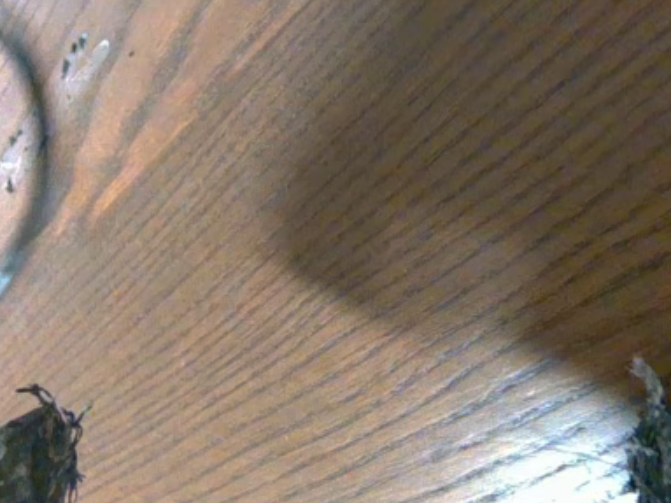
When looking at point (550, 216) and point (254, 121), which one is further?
point (254, 121)

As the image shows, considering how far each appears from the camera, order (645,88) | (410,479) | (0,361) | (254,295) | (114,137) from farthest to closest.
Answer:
(0,361) → (114,137) → (254,295) → (410,479) → (645,88)

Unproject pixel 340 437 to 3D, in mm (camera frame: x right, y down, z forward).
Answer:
(1, 44, 134)

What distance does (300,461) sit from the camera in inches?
5.57

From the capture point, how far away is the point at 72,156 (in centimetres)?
18.9

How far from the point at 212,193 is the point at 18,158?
0.103 meters

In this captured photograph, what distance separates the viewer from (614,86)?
96 mm

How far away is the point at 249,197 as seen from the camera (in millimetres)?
145

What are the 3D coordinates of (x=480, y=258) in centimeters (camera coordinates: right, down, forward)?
(2.9, 0.1, 11.2)

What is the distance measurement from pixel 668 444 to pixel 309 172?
0.089m

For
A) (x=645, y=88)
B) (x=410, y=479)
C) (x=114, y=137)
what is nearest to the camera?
(x=645, y=88)

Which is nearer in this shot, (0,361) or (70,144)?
(70,144)

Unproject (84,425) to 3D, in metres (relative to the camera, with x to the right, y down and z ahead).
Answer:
(-0.086, 0.060, 0.195)

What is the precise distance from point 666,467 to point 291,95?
0.106m

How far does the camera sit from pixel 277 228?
0.462ft

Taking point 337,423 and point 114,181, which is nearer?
point 337,423

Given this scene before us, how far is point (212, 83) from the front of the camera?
0.150 meters

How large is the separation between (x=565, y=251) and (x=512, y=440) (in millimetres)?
38

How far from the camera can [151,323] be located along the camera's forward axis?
0.171m

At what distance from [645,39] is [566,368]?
0.191 ft

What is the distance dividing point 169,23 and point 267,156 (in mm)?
53

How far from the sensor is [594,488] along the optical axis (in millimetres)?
102

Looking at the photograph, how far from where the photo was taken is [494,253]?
11.0 cm
